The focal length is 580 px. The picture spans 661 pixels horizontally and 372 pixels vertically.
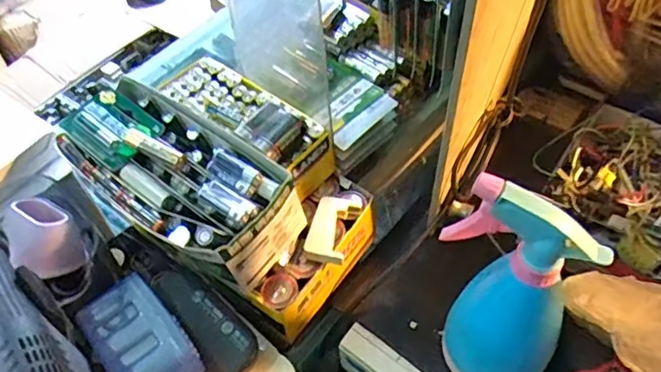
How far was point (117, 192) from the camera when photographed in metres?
0.429

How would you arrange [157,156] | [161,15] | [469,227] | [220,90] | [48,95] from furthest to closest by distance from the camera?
[161,15], [48,95], [220,90], [157,156], [469,227]

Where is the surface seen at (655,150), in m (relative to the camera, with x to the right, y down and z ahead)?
(0.309, -0.033, 0.552)

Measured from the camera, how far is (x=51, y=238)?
421mm

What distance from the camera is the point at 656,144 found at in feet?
1.834

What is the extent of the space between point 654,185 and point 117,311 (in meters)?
0.464

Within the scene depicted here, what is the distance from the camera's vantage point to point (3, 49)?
5.927 feet

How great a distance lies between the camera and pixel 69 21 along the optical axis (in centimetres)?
192.6

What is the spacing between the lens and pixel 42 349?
0.311 m

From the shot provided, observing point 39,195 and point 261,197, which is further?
point 39,195

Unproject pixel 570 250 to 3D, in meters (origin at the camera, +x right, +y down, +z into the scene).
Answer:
(0.146, 0.039, 0.351)

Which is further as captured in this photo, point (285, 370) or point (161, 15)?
point (161, 15)

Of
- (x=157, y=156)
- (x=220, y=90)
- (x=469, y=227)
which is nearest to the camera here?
(x=469, y=227)

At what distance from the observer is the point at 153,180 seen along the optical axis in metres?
0.432

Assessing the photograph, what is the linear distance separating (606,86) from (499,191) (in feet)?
1.158

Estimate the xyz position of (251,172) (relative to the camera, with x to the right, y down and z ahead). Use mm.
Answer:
(-56, -10, 413)

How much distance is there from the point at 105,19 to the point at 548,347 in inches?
76.98

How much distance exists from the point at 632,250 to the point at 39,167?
1.651ft

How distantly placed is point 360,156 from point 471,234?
0.196 meters

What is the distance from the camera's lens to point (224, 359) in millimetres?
442

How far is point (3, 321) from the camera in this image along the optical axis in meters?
0.313
